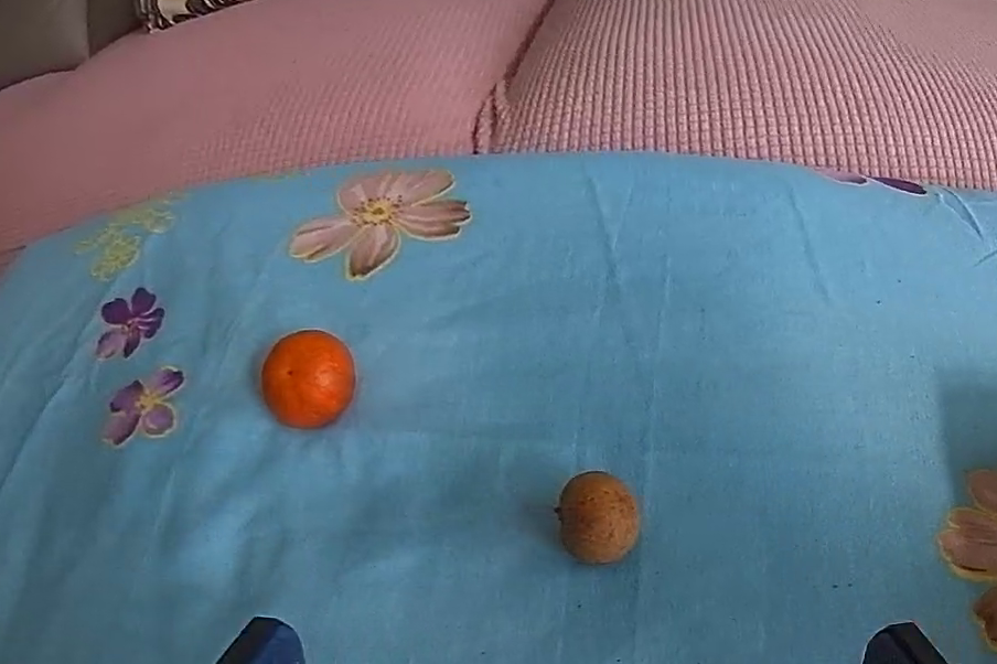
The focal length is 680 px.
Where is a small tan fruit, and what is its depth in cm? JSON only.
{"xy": [599, 512], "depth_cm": 18.5}
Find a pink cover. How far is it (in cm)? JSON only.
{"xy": [832, 68], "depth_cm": 37.8}
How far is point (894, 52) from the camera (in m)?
0.391
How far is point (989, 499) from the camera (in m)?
0.197
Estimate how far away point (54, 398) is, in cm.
24.6
